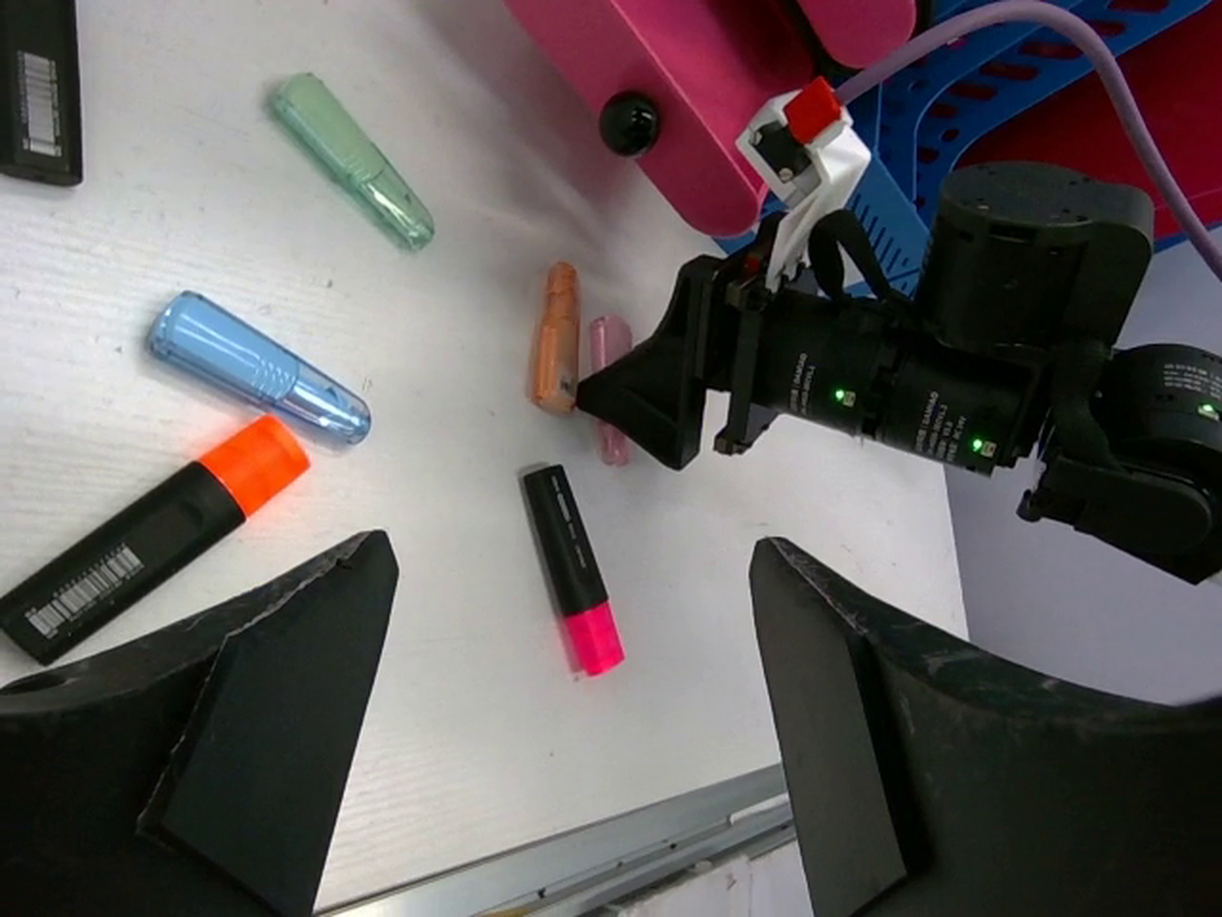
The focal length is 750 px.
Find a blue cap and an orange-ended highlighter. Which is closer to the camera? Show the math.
Blue cap: at (258, 365), depth: about 27.7 cm
Orange-ended highlighter: at (151, 533), depth: about 24.1 cm
Comparison: 24.1 < 27.7
Answer: orange-ended highlighter
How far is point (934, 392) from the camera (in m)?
0.297
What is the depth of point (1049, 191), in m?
0.253
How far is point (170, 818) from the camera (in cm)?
7.4
